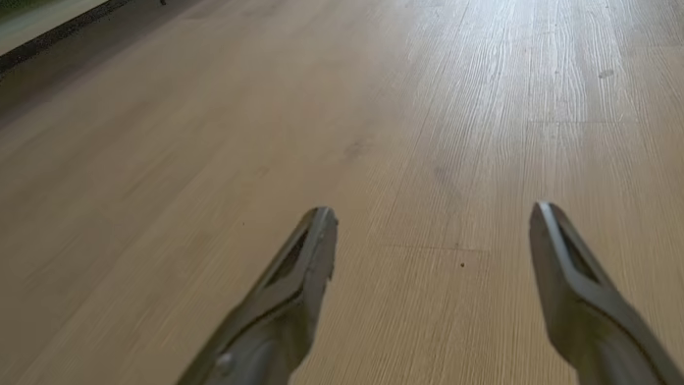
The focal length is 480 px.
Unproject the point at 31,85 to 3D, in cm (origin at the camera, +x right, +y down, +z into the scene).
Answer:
(-80.0, -28.3, 138.4)

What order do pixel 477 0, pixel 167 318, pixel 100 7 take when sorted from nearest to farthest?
pixel 167 318 → pixel 477 0 → pixel 100 7

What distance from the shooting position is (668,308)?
46.6 cm

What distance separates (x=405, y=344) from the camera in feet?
1.717

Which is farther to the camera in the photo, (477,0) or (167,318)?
(477,0)

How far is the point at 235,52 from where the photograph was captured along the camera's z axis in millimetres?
1286

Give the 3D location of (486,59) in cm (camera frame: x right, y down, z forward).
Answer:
(30.1, -27.8, 97.2)

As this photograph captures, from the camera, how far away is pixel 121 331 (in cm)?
64.1

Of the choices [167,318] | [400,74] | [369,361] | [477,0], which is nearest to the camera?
[369,361]

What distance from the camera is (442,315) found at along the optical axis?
53.7cm

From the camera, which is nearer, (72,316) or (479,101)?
(72,316)

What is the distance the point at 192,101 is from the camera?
110.1 cm

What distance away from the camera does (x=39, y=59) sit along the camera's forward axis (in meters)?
1.553

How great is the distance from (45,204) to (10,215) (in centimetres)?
5.5

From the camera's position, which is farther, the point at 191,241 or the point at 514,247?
the point at 191,241

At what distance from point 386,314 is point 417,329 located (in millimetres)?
41

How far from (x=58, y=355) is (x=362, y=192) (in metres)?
0.408

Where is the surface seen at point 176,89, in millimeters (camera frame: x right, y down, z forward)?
(-373, -237, 1172)

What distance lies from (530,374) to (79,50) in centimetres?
155.3

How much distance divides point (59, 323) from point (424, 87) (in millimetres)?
669

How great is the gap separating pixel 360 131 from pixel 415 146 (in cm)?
12.0

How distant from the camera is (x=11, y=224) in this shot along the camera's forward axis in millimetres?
883

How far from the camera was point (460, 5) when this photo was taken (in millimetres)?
1239
